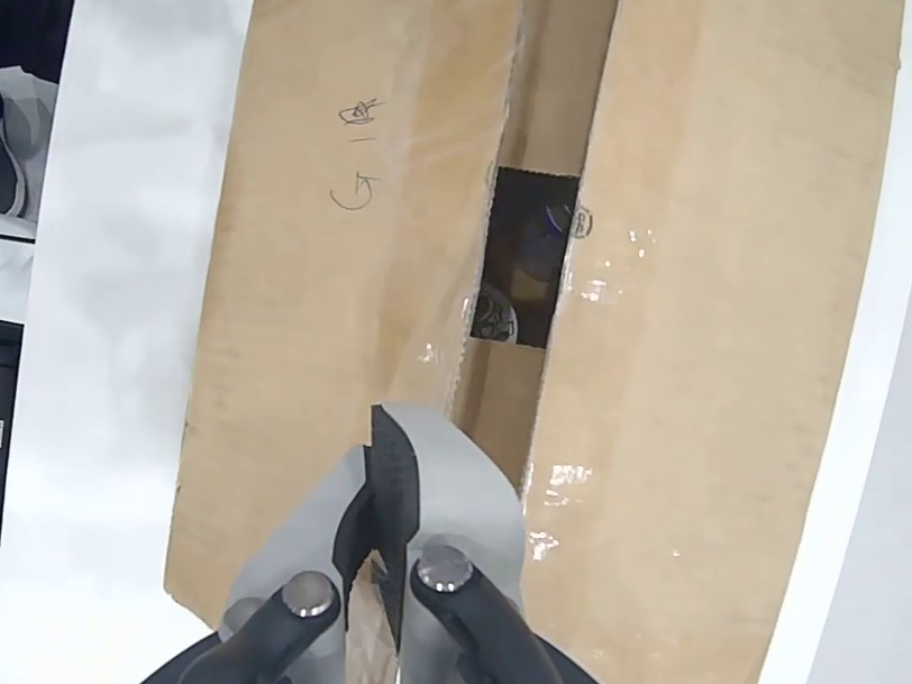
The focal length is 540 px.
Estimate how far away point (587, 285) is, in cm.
14.8
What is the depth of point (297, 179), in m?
0.184
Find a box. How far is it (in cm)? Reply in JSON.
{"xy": [611, 94], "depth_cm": 15.1}
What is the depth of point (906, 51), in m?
0.321
